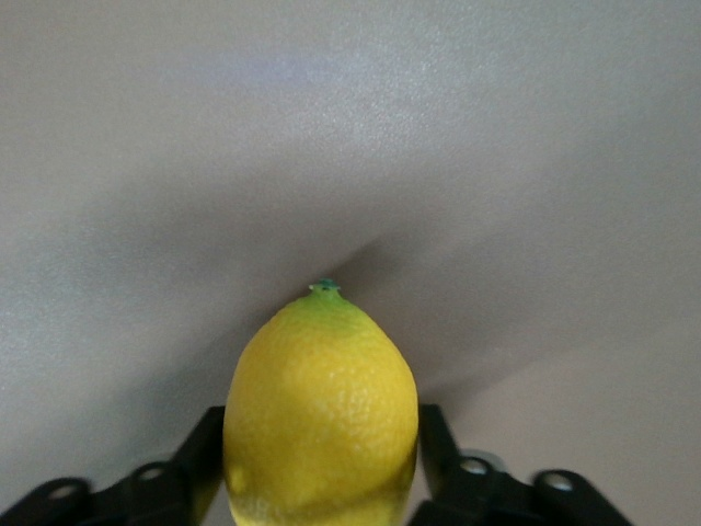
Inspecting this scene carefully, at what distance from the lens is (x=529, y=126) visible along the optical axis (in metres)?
0.150

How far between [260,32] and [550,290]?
0.140 meters

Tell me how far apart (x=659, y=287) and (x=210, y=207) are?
17.6cm

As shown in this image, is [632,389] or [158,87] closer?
[158,87]

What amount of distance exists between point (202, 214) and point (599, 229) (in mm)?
148

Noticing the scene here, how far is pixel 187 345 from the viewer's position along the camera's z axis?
16.1 cm

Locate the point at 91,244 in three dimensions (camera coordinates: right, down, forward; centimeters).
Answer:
(-9.3, -0.7, 15.0)

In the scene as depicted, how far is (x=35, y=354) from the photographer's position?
0.158m

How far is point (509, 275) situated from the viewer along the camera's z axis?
16.2 cm

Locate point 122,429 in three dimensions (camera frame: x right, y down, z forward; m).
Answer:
(-0.092, 0.065, 0.167)

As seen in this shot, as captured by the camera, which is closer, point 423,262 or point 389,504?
point 389,504

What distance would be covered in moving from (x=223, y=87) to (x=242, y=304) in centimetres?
7.6

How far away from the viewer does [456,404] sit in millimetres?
173

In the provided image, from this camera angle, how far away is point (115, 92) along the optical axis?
0.139m

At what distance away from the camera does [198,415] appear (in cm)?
16.7

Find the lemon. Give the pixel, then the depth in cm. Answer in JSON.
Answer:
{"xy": [320, 411], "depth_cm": 11.4}

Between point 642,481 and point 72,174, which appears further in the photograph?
point 642,481

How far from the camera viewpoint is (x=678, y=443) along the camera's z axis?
0.184 meters
